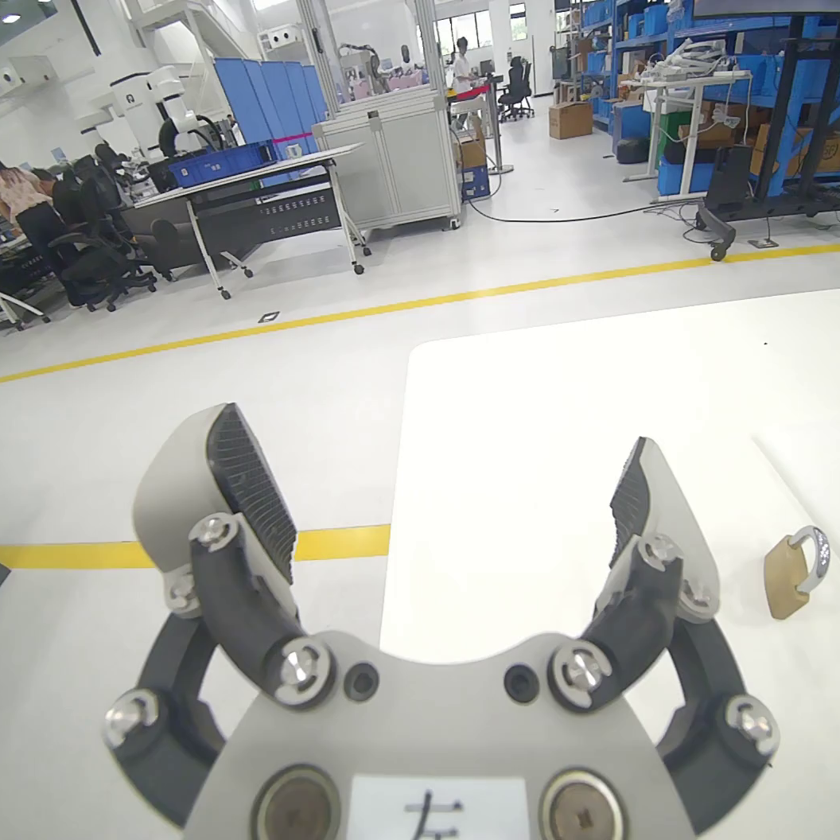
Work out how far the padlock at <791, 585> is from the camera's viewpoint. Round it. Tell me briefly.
Somewhere near 23 centimeters.
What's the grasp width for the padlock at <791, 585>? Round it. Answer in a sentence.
I'd say 4 centimeters.
